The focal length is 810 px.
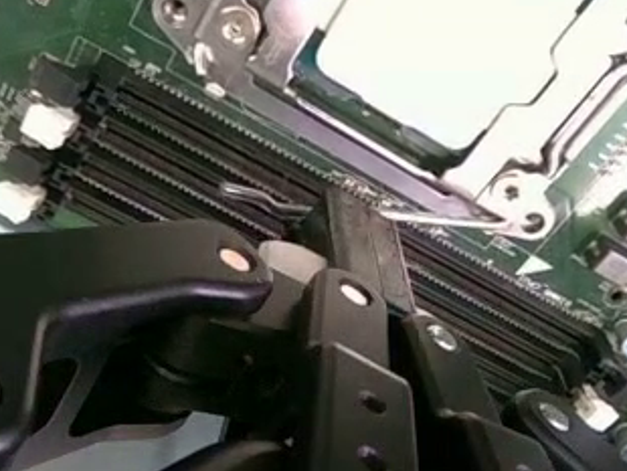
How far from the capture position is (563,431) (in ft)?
0.374

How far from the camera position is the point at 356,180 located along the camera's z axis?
18.7 cm

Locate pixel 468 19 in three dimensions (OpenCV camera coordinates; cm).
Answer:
(3.0, -4.2, 16.0)

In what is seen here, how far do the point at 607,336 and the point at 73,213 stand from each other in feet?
0.448

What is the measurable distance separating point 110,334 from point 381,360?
35 millimetres

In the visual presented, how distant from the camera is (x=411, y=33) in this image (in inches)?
6.35

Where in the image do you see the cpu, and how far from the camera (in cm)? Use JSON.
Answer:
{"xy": [452, 9], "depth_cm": 15.9}

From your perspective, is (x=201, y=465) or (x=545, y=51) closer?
(x=201, y=465)

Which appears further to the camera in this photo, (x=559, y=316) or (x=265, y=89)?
(x=559, y=316)

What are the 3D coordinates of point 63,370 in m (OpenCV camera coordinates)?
(-0.030, 0.016, 0.093)

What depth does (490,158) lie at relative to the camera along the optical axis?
0.578 feet

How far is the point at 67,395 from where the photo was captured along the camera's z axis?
93 millimetres

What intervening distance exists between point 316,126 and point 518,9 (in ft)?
0.156

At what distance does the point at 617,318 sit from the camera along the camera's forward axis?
205mm

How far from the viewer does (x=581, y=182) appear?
7.32 inches

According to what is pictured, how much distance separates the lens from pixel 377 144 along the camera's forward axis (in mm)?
177

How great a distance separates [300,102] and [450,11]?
1.40 inches

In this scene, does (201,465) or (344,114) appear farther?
(344,114)
